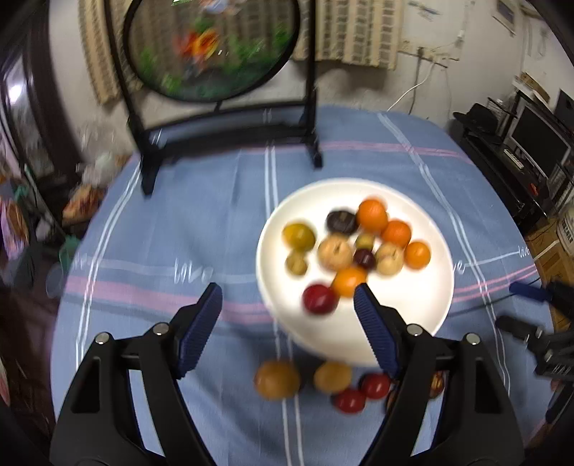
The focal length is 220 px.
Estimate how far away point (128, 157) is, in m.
0.988
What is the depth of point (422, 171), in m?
0.372
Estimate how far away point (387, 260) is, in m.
0.238
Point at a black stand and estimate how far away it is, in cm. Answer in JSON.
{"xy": [154, 152], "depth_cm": 37.9}
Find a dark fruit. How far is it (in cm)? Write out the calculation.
Position in the image: (319, 300)
Edges: (302, 299), (338, 299)
Span in pixels = 338 − 302 = 36 px
Physical span ≈ 3.6 cm
Depth = focal length × physical span / span in pixels = 220 × 3.6 / 36 = 22.0 cm
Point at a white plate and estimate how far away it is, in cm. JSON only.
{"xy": [421, 295], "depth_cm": 23.4}
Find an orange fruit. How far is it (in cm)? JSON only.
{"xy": [417, 253], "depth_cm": 23.8}
